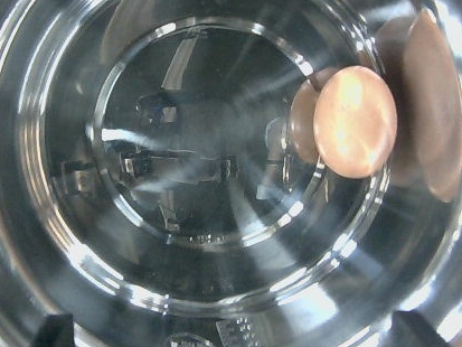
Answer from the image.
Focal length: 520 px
what in-plane offset gets the end effector aligned with the egg near [356, 111] in the wrist cam view
Needs 73 mm to the right and 60 mm up to point at the egg near [356, 111].
Depth to the egg near [356, 111], please.
The camera is 265 mm from the egg near [356, 111].
